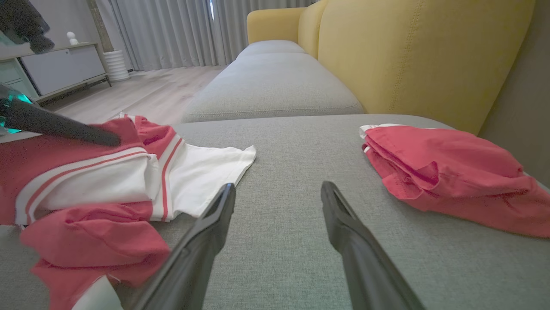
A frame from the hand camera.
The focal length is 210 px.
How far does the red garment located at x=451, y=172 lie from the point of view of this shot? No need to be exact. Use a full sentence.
The distance from the camera to the red garment located at x=451, y=172 is 18 cm.
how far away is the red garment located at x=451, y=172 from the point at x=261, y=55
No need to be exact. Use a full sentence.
The actual distance between the point at x=261, y=55 and the red garment located at x=451, y=172 is close to 129 cm.
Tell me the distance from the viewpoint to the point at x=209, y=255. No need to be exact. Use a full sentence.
The depth of the point at x=209, y=255 is 8 cm.
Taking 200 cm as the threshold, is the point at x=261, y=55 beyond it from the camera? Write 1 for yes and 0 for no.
0
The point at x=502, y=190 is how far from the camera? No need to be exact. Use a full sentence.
Looking through the camera, the point at x=502, y=190 is about 17 cm away.
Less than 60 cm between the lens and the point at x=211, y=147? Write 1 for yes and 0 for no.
1
